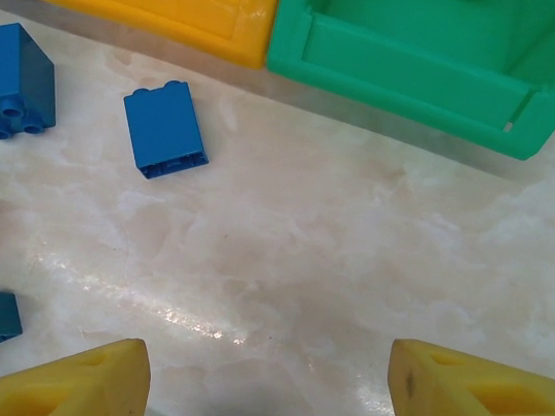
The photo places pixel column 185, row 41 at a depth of 18.5 cm.
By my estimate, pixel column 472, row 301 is 18.0 cm from the camera.
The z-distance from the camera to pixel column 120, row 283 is 18.1 cm.
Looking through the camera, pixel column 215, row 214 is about 19.1 cm away.
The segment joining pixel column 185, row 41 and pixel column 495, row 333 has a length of 18.9 cm.
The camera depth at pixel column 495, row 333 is 17.6 cm.
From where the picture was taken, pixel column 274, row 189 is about 19.5 cm away.
